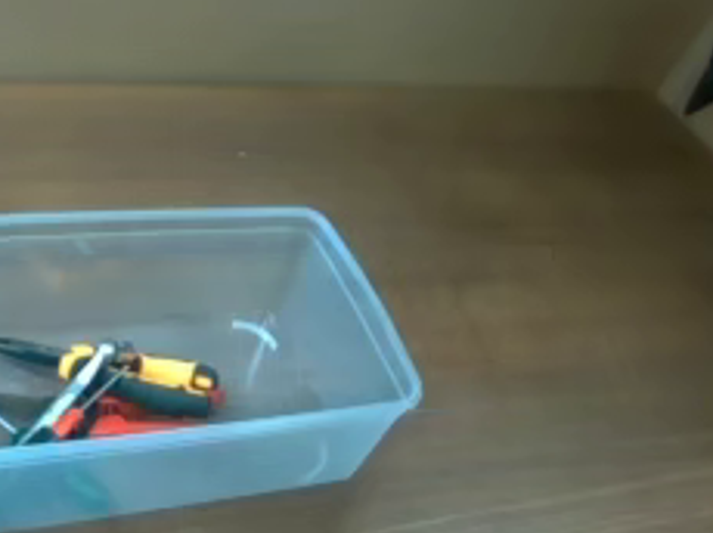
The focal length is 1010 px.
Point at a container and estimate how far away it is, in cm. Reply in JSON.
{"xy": [230, 289], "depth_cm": 74.2}
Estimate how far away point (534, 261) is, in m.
0.913
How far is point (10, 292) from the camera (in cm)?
67.3
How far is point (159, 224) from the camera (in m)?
0.672
